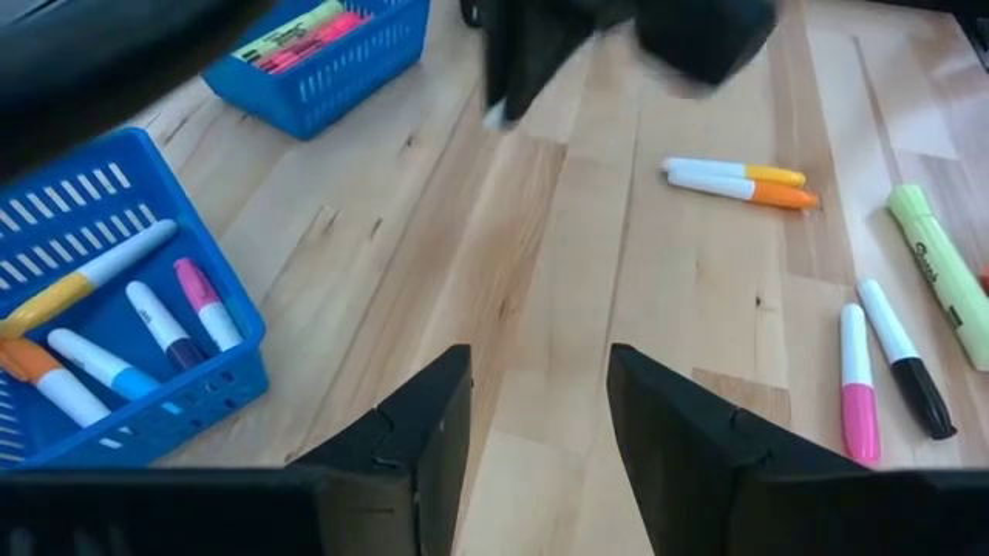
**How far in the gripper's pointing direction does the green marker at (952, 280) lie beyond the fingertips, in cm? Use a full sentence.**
Measured along the approach axis, the fingertips are short of the green marker at (952, 280) by 15.3 cm.

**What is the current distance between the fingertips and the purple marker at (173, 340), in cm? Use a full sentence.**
Right now, the purple marker at (173, 340) is 19.6 cm from the gripper tips.

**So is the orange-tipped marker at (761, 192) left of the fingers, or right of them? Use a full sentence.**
Compared with the jaws, the orange-tipped marker at (761, 192) is off to the right.

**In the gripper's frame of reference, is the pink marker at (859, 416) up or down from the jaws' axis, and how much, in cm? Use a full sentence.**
The up/down move of the end effector in its own frame that lines it up with the pink marker at (859, 416) is 7.7 cm down.

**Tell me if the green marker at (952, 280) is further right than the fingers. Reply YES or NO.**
YES

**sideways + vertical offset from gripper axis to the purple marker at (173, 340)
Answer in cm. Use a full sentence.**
The in-plane displacement from the gripper axis to the purple marker at (173, 340) amounts to 15.8 cm left and 4.6 cm down.

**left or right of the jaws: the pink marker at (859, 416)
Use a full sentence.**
The side of the gripper that the pink marker at (859, 416) is on is the right.

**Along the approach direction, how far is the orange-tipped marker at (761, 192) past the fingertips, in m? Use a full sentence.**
The forward offset of the orange-tipped marker at (761, 192) from the gripper's fingertips along the approach axis is 0.208 m.

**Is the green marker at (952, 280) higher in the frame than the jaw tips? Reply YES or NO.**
YES.

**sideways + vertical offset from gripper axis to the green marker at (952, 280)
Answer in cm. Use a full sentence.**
The alignment correction needed for the green marker at (952, 280) in the tool frame is 23.2 cm right and 3.3 cm down.

